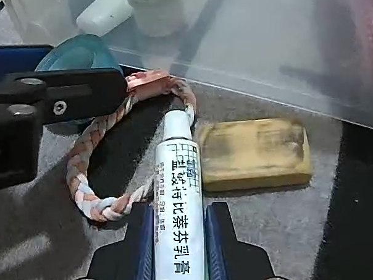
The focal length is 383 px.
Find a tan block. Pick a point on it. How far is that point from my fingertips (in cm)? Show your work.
Where the fingertips would meet: pixel (176, 227), depth ≈ 12.9 cm
Tan block: pixel (257, 154), depth ≈ 12.9 cm
Forward = object depth - fingertip depth = 12.9 - 12.9 = 0.0 cm
Right of the fingertips ≈ 2.8 cm
Down from the fingertips ≈ -2.5 cm
Straight-line distance = sqrt(forward^2 + right^2 + down^2) = sqrt(0.0^2 + 2.8^2 + (-2.5)^2) = 3.8 cm
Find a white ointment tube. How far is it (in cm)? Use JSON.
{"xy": [179, 224], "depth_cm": 10.8}
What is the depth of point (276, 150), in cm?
12.9
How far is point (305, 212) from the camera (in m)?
0.124
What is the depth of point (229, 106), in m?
0.157
